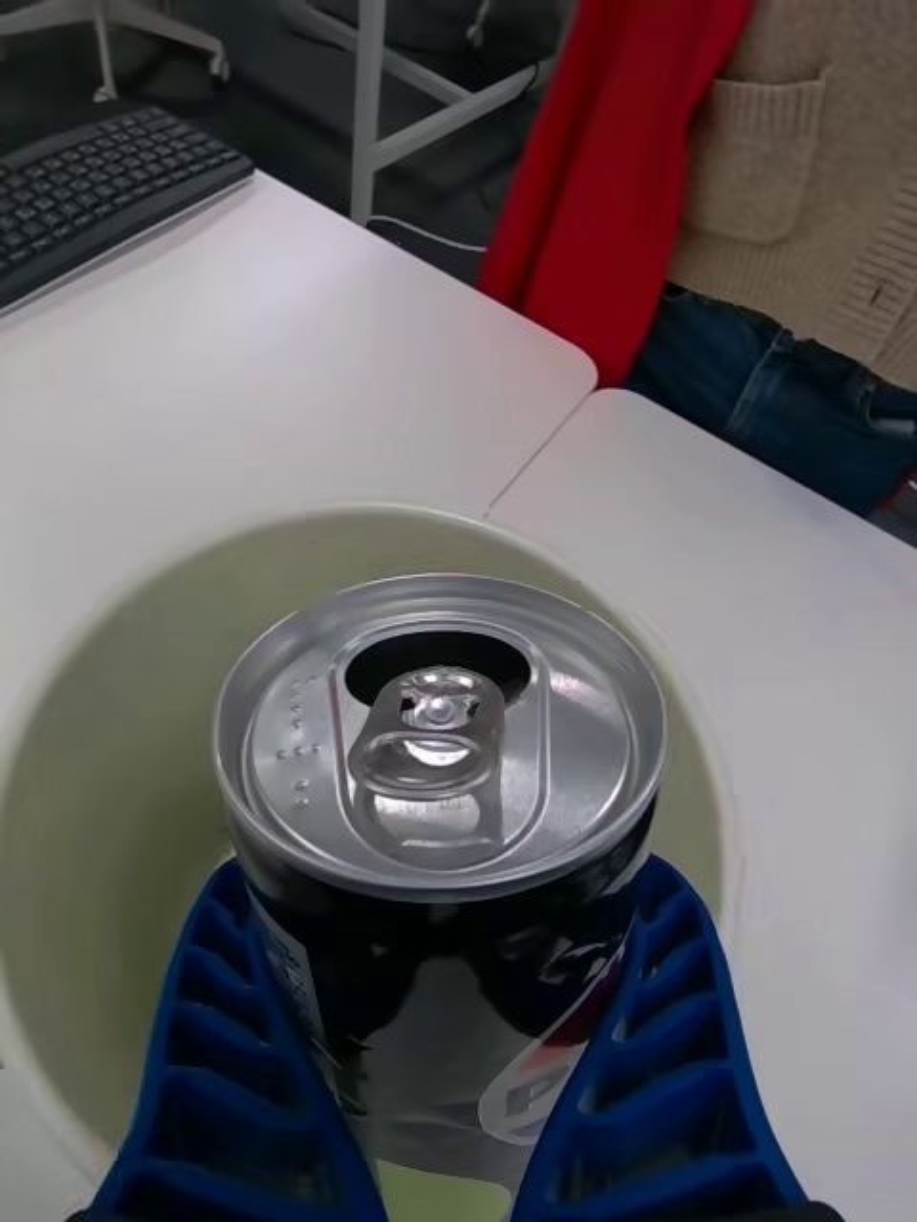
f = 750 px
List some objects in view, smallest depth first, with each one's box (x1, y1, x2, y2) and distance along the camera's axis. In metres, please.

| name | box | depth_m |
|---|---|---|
| light green bowl | [0, 506, 730, 1222] | 0.245 |
| black keyboard | [0, 107, 254, 309] | 0.627 |

